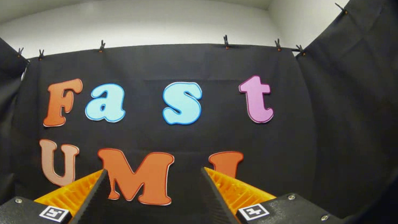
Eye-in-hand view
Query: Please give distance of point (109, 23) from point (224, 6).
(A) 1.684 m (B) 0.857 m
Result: (A)
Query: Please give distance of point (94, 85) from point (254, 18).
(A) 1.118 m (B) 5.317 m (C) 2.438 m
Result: (C)
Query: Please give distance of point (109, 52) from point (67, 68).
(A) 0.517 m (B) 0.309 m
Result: (B)
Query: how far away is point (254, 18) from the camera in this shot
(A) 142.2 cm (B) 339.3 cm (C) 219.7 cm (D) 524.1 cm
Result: (C)
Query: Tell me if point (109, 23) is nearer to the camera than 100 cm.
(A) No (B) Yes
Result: (A)
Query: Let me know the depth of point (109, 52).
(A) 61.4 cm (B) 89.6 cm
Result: (B)
